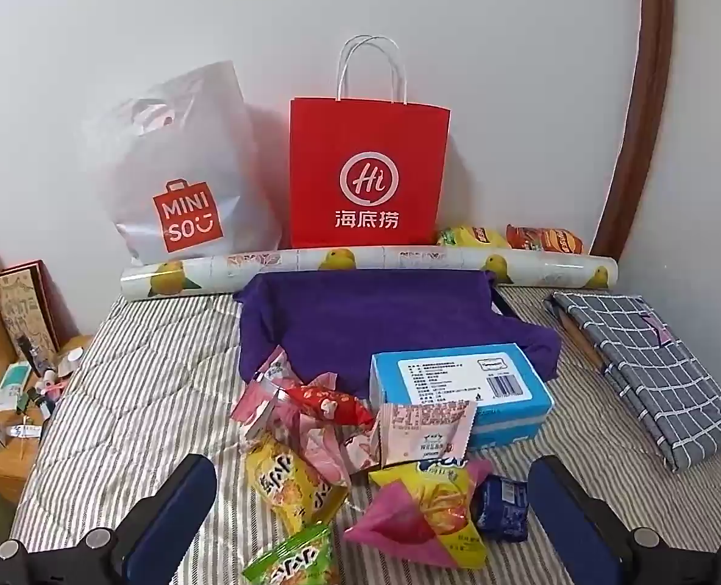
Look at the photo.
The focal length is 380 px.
### Determine whether point column 603, row 228 is located at a distance greater than 30 cm from the camera.
Yep.

### What's the depth to point column 206, row 63? (in centimetres)
Approximately 48.6 cm.

### Give me the direct distance from point column 555, row 203 to point column 595, row 492. (in centimetres)
Approximately 62.2 cm.

### dist point column 331, row 419 to point column 578, row 440? (in centimetres)
Approximately 26.6 cm.

### Given point column 555, row 203 and point column 578, row 440, return the one closer to the camera.
Point column 578, row 440.

### Find the distance between point column 331, row 419 and the camera. (in centimetres)
Approximately 26.6 cm.

### Point column 419, row 138 is how far from the camera? (in centimetres)
Approximately 50.8 cm.

### What distance separates point column 419, row 138 from point column 206, row 63? (in centimetres)
Approximately 36.1 cm.

